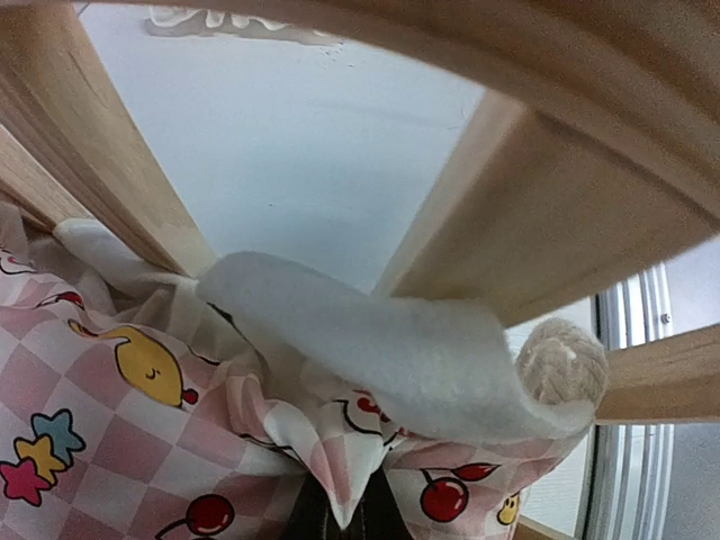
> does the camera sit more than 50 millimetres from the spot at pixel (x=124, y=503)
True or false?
True
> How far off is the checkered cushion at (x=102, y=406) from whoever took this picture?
About 75 millimetres
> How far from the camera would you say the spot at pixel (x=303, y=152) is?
About 341 millimetres
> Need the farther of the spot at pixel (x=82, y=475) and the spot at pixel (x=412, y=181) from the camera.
The spot at pixel (x=412, y=181)
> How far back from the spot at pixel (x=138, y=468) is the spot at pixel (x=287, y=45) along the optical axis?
About 318 millimetres
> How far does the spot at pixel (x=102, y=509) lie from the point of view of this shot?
About 66 millimetres
